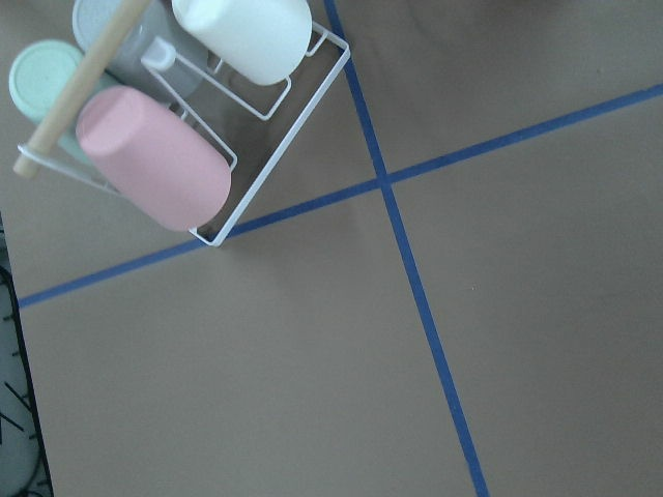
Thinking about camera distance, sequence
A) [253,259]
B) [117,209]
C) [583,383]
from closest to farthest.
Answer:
1. [583,383]
2. [253,259]
3. [117,209]

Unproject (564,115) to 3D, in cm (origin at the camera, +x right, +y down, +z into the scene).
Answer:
(20.2, -11.8, 41.9)

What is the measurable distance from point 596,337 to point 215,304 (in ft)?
1.09

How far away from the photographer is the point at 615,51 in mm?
416

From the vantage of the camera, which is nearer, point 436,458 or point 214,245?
point 436,458

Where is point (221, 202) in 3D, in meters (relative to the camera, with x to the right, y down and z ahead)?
(-0.090, -0.040, 0.394)

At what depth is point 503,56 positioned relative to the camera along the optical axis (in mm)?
433

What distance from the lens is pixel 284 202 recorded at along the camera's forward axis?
0.46 m

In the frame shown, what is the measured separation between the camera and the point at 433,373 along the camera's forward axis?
415 mm

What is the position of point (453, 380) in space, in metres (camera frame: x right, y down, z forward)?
(0.104, 0.110, 0.412)

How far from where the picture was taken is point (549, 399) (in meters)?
0.40

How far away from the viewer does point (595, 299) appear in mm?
399

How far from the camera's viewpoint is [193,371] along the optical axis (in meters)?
0.45

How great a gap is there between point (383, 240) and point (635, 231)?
20.8cm

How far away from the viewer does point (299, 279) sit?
445 mm

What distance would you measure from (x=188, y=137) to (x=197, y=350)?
0.670 feet

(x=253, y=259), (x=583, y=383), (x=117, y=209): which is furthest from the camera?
(x=117, y=209)

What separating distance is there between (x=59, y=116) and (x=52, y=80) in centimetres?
4.1

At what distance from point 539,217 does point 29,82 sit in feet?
1.32

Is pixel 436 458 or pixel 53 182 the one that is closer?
pixel 436 458

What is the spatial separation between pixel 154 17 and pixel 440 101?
24.7 centimetres

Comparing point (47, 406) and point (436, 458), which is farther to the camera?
point (47, 406)

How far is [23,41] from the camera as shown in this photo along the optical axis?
1.740 feet
